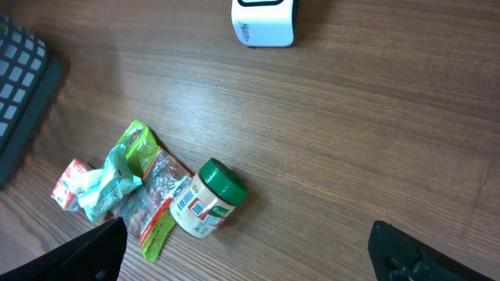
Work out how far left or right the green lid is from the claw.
Left by 1.2 inches.

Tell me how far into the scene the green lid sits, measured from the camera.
11.7 inches.

